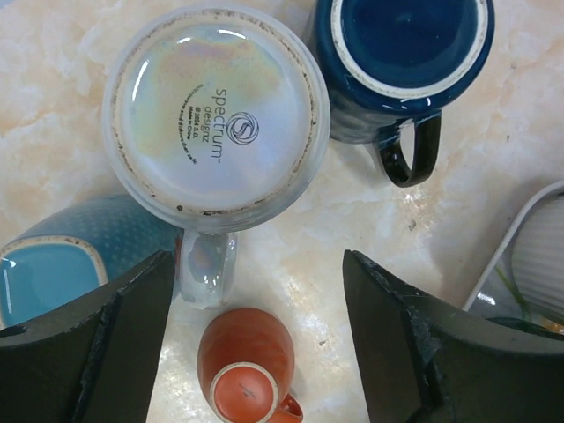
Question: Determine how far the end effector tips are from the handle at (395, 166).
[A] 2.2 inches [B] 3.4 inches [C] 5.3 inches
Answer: [C]

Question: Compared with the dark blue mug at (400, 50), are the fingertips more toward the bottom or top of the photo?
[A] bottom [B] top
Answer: [A]

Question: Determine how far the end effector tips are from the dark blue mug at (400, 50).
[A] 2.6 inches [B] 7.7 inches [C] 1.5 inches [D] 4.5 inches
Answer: [D]

